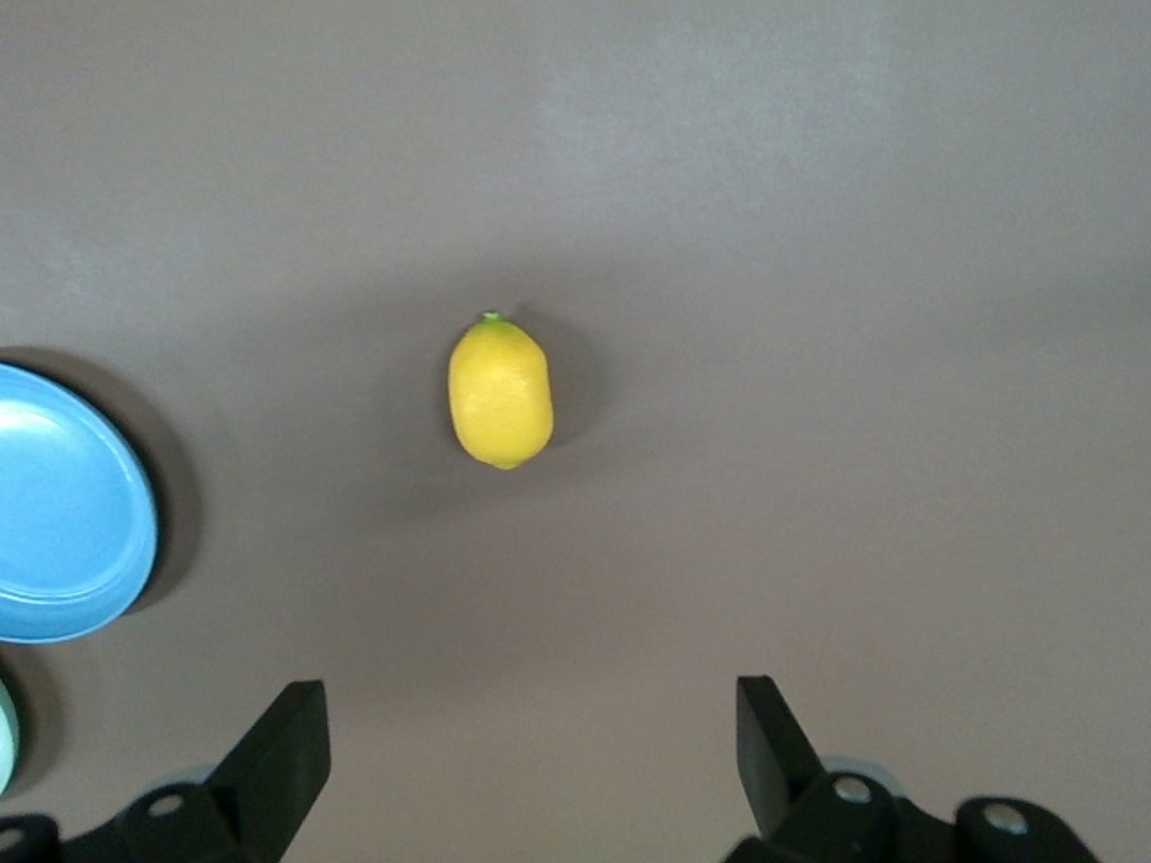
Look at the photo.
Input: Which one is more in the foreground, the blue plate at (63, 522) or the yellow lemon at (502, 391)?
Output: yellow lemon
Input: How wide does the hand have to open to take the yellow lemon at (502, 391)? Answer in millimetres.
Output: 59
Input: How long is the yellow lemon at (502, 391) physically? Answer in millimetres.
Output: 96
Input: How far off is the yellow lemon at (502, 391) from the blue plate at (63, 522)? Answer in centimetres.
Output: 32.5
